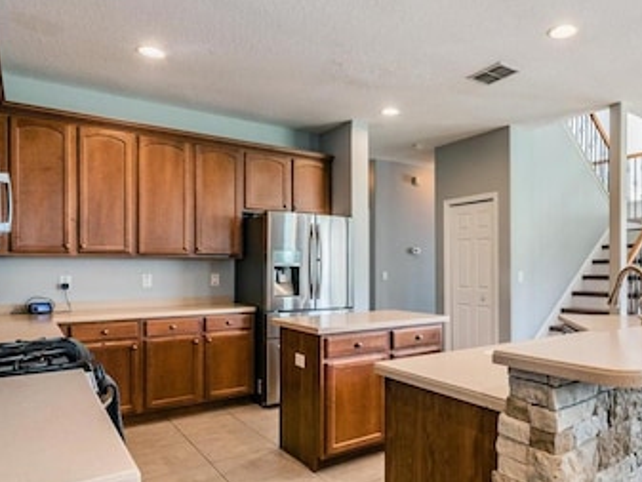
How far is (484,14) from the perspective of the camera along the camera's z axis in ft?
9.08

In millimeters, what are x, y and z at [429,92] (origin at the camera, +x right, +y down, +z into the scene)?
(935, -1228, 4137)

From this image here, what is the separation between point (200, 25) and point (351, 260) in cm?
248

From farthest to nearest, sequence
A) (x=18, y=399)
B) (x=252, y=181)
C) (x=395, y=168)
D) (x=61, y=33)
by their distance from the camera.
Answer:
(x=395, y=168) → (x=252, y=181) → (x=61, y=33) → (x=18, y=399)

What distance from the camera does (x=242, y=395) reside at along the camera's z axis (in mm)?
4552

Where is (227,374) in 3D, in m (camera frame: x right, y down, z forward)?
(-0.74, 1.14, 4.43)

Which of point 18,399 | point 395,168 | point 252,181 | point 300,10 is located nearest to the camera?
point 18,399

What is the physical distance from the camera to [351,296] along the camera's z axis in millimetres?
4910

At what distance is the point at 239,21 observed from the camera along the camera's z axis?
3115 millimetres

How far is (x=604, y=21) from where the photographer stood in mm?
2724

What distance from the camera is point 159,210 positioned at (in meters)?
4.55

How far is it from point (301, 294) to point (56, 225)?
6.31 ft

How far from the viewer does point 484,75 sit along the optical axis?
3671 mm

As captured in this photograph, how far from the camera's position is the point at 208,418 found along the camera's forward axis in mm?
4273

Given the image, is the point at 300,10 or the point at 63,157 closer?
the point at 300,10

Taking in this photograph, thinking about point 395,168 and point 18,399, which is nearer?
point 18,399

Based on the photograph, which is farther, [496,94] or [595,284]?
[595,284]

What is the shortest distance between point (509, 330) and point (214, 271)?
3.05 meters

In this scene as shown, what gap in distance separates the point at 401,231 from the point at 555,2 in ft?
15.7

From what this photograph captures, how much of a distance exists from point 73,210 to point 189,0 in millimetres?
2072

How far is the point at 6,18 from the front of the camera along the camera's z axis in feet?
10.8

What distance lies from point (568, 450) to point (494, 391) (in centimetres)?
27

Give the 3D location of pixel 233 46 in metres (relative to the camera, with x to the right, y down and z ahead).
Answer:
(-0.52, -1.24, 3.47)
